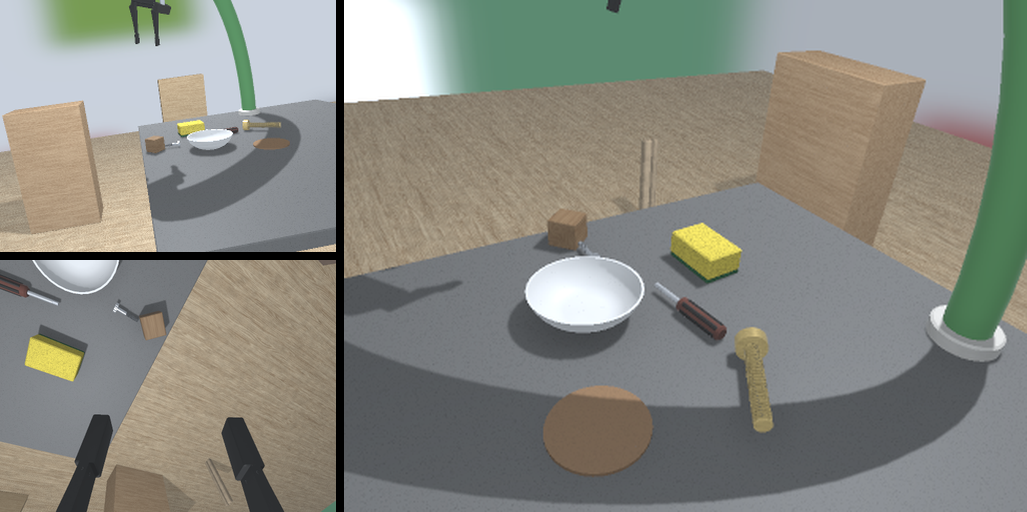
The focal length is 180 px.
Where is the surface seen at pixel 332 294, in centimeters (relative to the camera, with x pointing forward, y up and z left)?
(149.6, 70.2, -125.9)

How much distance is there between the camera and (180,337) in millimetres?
1388

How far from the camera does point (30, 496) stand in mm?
1754

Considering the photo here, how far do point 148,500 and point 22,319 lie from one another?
1.761 meters

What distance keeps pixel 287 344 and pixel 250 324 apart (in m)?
0.423

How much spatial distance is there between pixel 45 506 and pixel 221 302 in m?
2.622

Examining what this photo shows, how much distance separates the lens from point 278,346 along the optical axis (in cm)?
159.7

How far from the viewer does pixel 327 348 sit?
171.2cm

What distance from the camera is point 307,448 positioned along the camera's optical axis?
231.6 centimetres

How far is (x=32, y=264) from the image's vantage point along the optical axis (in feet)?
1.029

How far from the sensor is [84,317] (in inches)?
14.31

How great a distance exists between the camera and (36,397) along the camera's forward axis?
409 mm

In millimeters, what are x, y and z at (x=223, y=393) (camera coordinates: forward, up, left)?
(1694, -75, -512)

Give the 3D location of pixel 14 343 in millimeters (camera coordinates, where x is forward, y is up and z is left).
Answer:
(355, 86, 311)

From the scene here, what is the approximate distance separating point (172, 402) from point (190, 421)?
0.298m

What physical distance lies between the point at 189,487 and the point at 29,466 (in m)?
1.752

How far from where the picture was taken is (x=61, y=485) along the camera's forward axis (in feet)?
5.834
